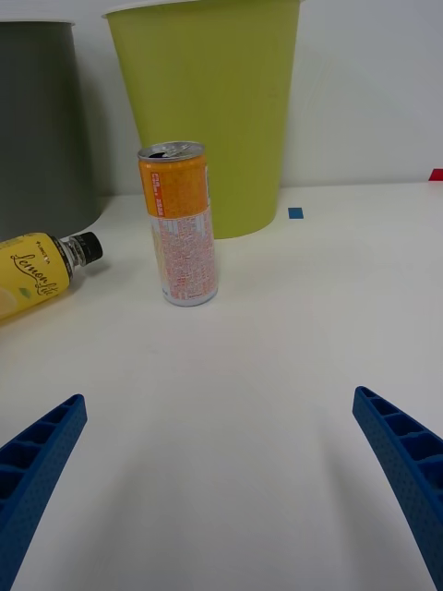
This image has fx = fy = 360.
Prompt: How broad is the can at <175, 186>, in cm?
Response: 4.9 centimeters.

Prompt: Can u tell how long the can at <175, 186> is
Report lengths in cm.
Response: 13.7 centimeters.

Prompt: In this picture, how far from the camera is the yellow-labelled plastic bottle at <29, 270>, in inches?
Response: 12.5 inches.

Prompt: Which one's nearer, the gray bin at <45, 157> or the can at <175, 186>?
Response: The can.

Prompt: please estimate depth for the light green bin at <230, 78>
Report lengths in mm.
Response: 335 millimeters.

